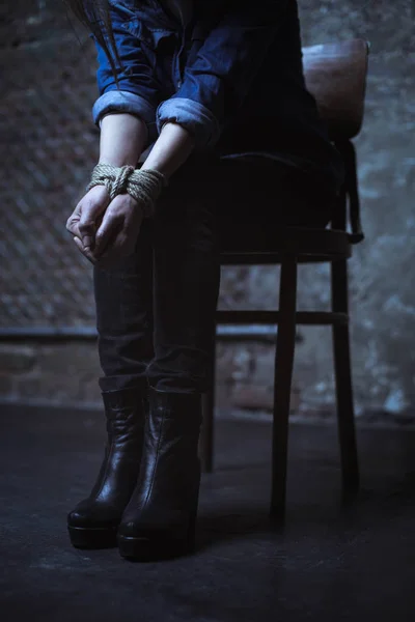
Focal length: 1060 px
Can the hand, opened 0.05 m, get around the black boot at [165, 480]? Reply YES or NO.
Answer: NO
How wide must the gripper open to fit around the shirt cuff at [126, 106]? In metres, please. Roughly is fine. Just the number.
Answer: 0.1
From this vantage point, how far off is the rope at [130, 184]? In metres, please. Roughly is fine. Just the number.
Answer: 1.6
